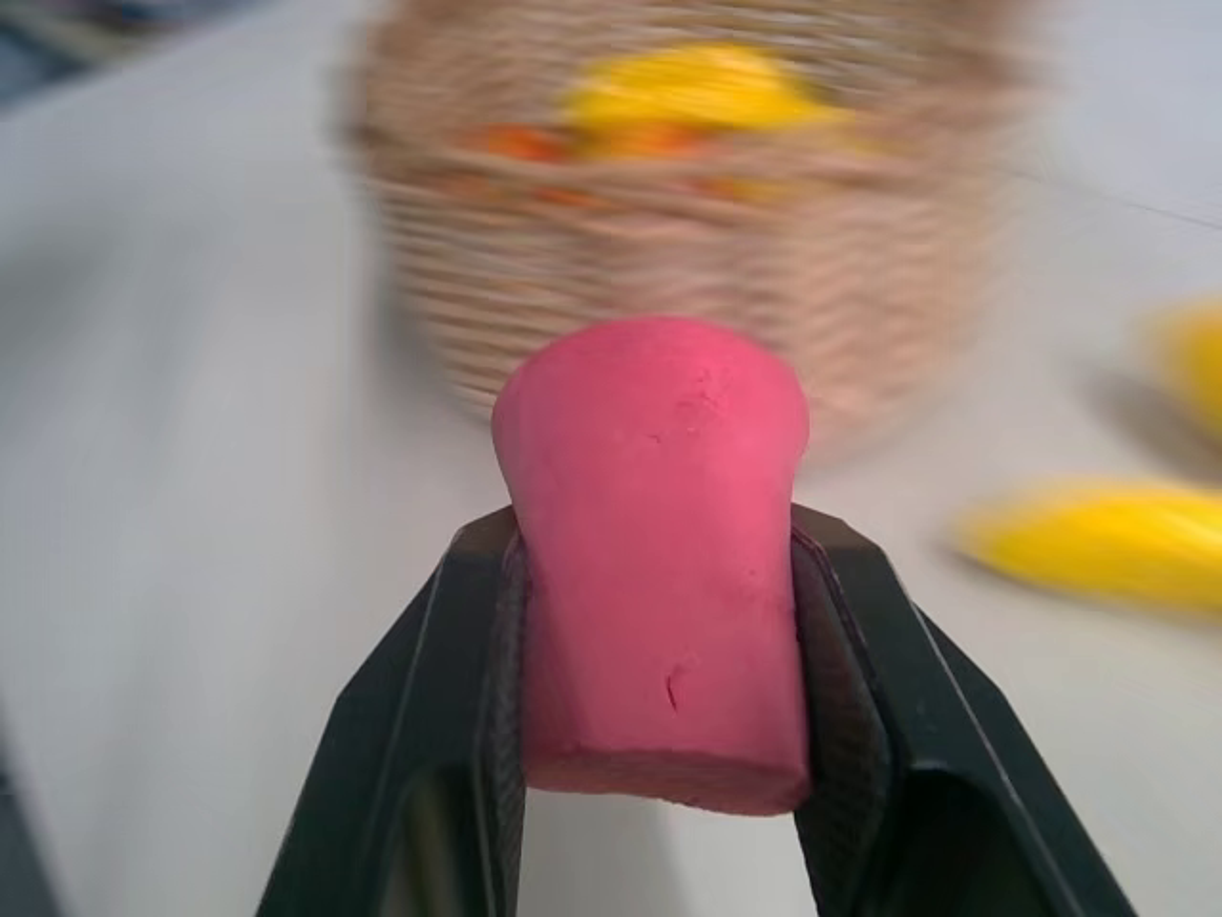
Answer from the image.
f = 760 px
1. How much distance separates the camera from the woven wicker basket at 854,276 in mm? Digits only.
177
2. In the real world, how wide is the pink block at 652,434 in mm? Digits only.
27
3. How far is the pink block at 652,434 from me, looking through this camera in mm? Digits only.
83
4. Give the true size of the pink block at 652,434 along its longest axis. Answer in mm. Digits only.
55
